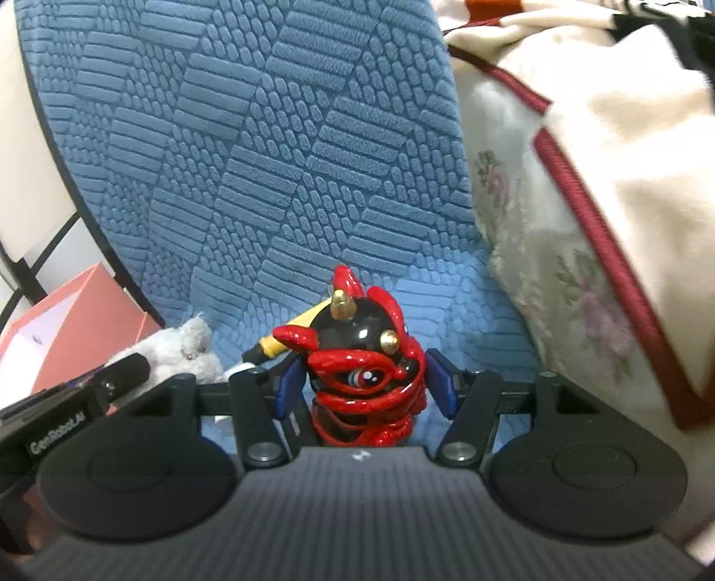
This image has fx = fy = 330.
- How far is the red-and-black figurine near (362, 358) from pixel (599, 114) (meters)? Roughly is fine.
- I get 0.14 m.
- Note to self: check how much farther pixel (445, 270) is from the camera than the red-and-black figurine near (362, 358). I need it in meters. Roughly is fine.
- Looks like 0.18 m.
- Depth of pixel (498, 234) from the viewer (meters)? Roughly is fine.
- 0.25 m.
